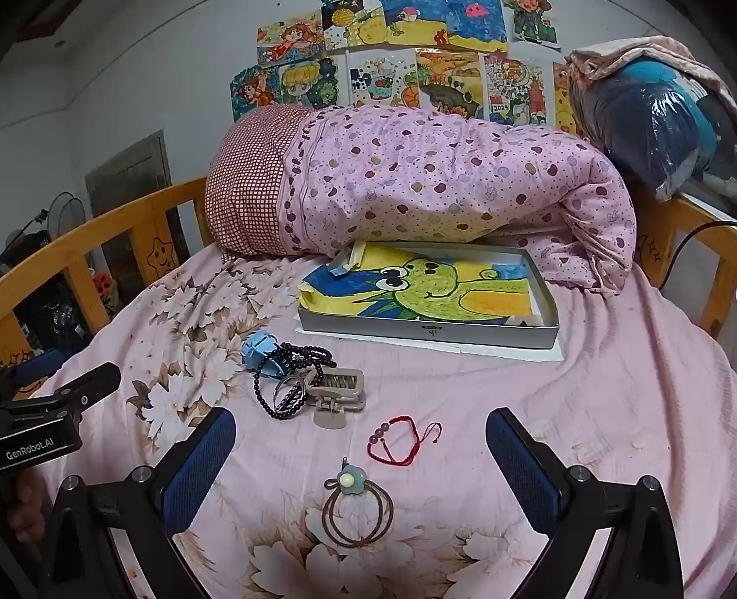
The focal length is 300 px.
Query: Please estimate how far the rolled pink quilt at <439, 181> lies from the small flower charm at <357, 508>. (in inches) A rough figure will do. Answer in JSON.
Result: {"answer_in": 18}
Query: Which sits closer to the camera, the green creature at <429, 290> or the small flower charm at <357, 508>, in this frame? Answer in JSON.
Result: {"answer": "small flower charm"}
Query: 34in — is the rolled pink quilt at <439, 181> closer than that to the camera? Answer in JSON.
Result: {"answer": true}
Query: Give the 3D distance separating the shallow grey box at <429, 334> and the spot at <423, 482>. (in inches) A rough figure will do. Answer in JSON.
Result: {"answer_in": 8}
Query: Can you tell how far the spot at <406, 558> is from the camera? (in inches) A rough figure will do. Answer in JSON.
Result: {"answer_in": 6}
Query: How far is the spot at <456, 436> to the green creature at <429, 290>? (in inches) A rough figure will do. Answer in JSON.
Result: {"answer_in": 11}
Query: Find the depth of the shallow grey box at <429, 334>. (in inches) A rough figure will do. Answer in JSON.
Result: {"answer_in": 14}
